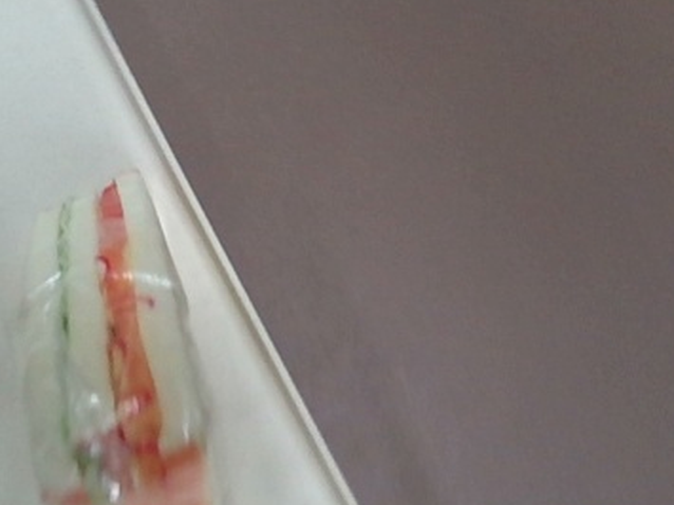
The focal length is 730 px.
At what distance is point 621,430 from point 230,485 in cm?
16.6

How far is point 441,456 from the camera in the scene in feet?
1.000

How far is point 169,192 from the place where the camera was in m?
0.304

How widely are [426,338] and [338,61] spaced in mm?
126

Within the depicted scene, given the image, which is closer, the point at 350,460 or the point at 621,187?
the point at 350,460

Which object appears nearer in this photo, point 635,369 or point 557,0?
point 635,369

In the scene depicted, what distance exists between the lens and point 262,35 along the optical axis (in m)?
0.324

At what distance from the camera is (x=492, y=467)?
307mm

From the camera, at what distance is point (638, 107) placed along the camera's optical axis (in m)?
0.345

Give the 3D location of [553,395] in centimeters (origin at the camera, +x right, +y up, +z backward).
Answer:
(9.0, -6.1, -31.6)

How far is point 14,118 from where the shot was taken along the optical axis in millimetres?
299

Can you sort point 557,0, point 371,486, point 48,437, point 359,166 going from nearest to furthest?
point 48,437 < point 371,486 < point 359,166 < point 557,0

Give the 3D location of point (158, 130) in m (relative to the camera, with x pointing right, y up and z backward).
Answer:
(-0.075, 0.051, -0.304)

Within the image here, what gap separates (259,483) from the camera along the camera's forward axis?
0.947 ft

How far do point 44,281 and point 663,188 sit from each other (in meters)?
0.266

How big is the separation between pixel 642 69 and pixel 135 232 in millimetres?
247

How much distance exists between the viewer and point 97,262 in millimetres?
211

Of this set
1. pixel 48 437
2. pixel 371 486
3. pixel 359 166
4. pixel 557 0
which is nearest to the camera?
pixel 48 437

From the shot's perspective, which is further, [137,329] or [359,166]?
[359,166]

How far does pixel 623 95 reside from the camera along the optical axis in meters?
0.345

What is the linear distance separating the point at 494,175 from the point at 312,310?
9.9 centimetres

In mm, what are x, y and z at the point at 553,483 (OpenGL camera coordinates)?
(89, -96, -310)

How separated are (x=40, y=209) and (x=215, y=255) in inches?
2.98
